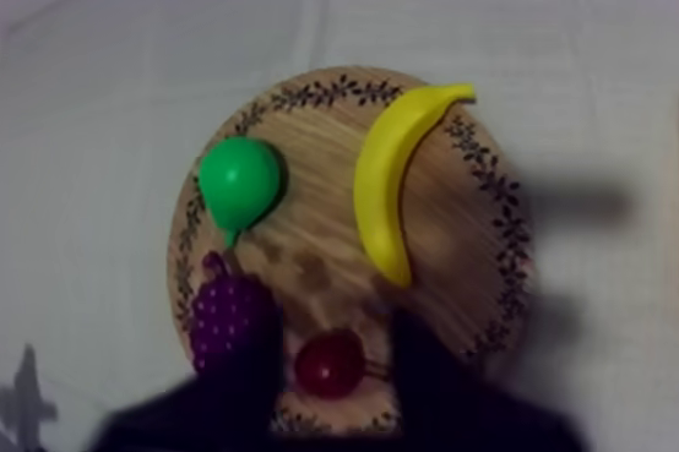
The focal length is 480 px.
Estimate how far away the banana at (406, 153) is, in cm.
33.0
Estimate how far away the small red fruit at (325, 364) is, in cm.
33.6
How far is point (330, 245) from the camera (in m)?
0.364
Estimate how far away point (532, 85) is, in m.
0.325
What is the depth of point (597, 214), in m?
0.301
